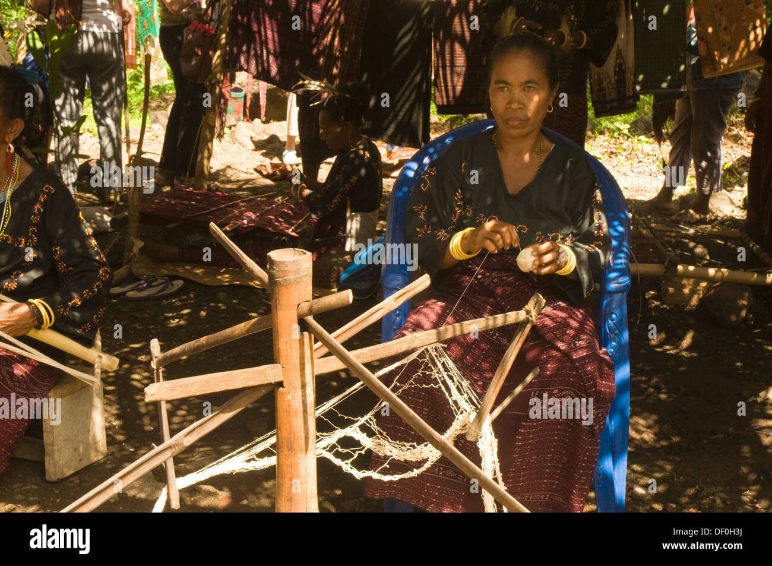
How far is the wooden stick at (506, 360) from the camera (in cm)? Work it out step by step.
Endpoints: (540, 295), (468, 439)
Actual size ≈ 39.2 cm
Apparent size = √((540 − 468)² + (439 − 295)²) = 161 px
Focal length ≈ 780 px
Depth = focal length × actual size / apparent size = 780 × 39.2 / 161 = 189.9 cm
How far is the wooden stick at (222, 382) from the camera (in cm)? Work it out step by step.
Endpoints: (144, 394), (283, 371)
Actual size ≈ 29.2 cm
Apparent size = √((283 − 144)² + (394 − 371)²) = 141 px
Depth = focal length × actual size / apparent size = 780 × 29.2 / 141 = 161.5 cm
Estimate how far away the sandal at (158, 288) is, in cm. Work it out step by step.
Endpoints: (126, 292), (183, 285)
Actual size ≈ 38.2 cm
Apparent size = √((183 − 126)² + (292 − 285)²) = 57 px
Depth = focal length × actual size / apparent size = 780 × 38.2 / 57 = 522.7 cm
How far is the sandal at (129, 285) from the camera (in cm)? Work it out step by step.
Endpoints: (110, 295), (152, 275)
Actual size ≈ 30.9 cm
Apparent size = √((152 − 110)² + (295 − 275)²) = 47 px
Depth = focal length × actual size / apparent size = 780 × 30.9 / 47 = 512.8 cm
